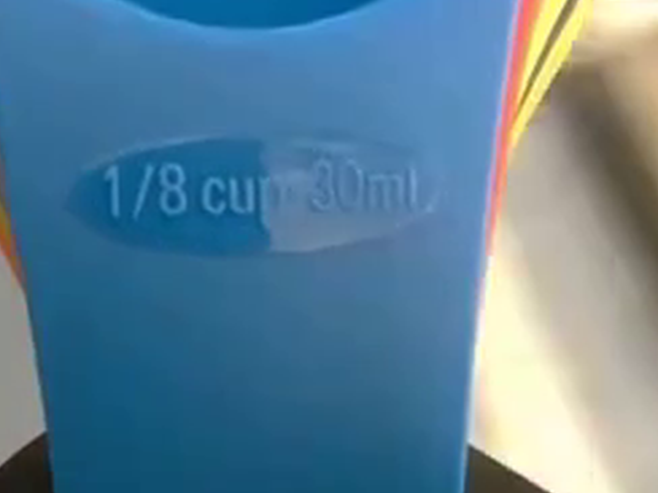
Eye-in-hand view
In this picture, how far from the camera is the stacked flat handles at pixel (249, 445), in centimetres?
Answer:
Roughly 7.0 centimetres from the viewpoint.
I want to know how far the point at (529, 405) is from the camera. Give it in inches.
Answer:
The depth is 13.4 inches.
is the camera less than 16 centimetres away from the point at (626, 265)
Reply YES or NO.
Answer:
NO
